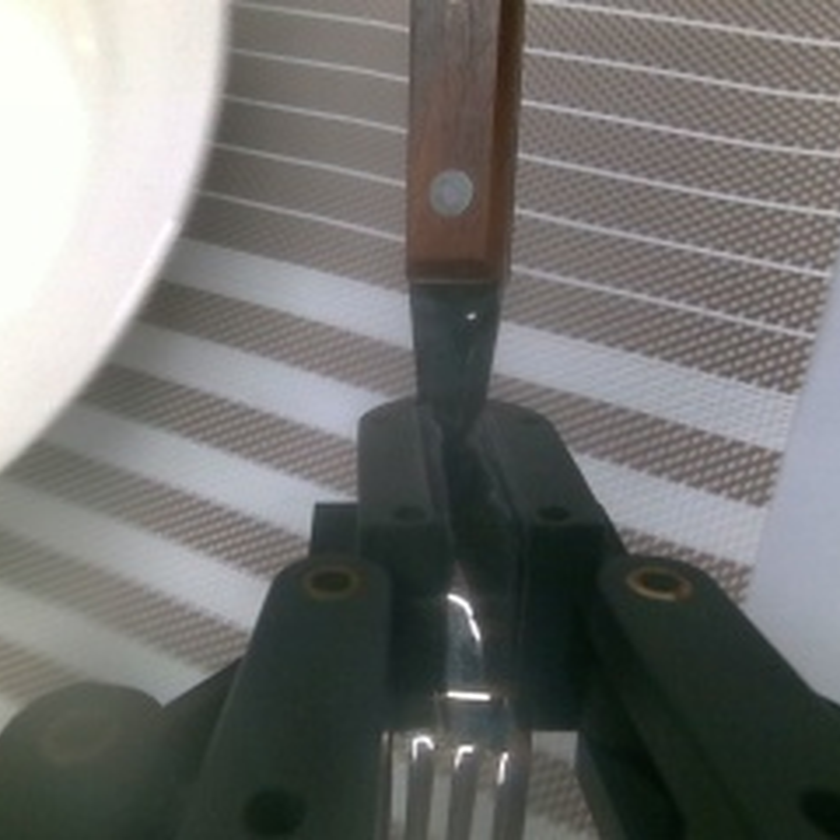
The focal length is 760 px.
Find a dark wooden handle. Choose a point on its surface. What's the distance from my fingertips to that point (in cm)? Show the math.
Where the fingertips would meet: pixel (440, 463), depth ≈ 11.2 cm
Dark wooden handle: pixel (470, 159), depth ≈ 7.9 cm
Ahead = object depth - fingertip depth = 7.9 - 11.2 = -3.3 cm
Right of the fingertips ≈ 0.1 cm
Down from the fingertips ≈ -3.4 cm
Distance = √(ahead² + right² + down²) = √((-3.3)² + 0.1² + (-3.4)²) = 4.7 cm
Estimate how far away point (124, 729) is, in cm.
5.7
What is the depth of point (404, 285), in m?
0.17
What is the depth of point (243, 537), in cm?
16.4
